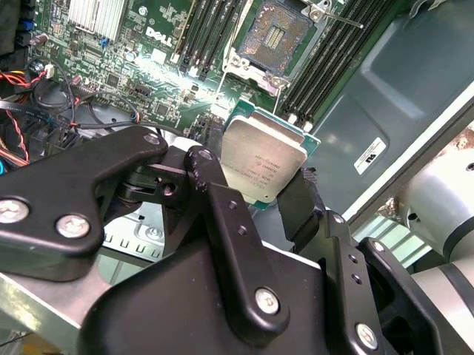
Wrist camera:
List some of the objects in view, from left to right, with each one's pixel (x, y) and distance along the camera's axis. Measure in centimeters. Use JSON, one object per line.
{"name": "silver heat sink", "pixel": [103, 18], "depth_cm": 26.9}
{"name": "green computer motherboard", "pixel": [180, 63], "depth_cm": 29.8}
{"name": "black RAM slot", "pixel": [209, 58], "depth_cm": 29.1}
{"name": "metal CPU socket", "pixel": [261, 152], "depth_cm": 14.5}
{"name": "metal CPU socket", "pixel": [278, 29], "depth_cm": 27.7}
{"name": "black RAM slot", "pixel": [336, 59], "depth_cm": 29.2}
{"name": "black RAM slot", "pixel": [338, 29], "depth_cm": 27.7}

